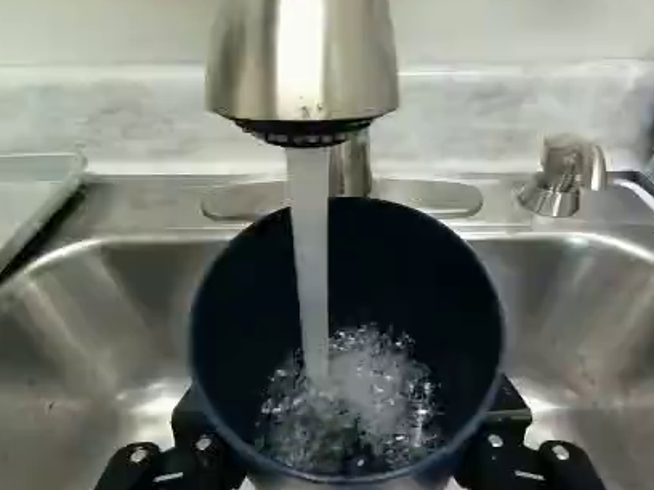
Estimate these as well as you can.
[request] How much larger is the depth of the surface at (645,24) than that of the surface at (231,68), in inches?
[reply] 10.4 in
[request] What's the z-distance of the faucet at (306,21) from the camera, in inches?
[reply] 3.6 in
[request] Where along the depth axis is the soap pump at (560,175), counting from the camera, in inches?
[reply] 12.9 in
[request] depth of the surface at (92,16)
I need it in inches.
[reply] 15.0 in
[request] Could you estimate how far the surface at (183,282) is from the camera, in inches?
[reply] 14.4 in
